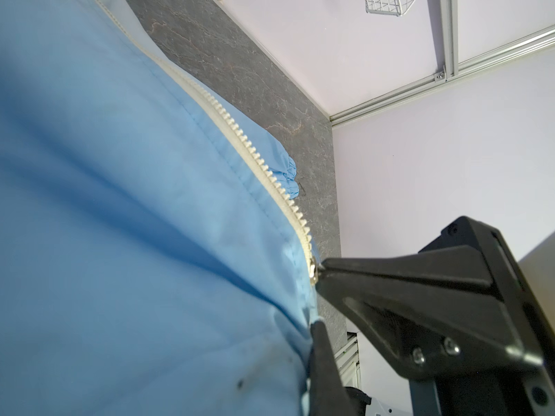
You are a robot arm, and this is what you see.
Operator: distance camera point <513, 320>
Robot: 94 mm.
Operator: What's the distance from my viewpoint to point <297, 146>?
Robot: The depth is 639 mm.
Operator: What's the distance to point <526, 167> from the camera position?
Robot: Maybe 546 mm.
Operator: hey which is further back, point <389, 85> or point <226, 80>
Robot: The more distant is point <389, 85>.
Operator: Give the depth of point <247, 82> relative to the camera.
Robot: That's 514 mm.
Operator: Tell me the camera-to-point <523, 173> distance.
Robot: It's about 548 mm away.
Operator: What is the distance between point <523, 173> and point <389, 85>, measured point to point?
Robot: About 435 mm, straight-line.
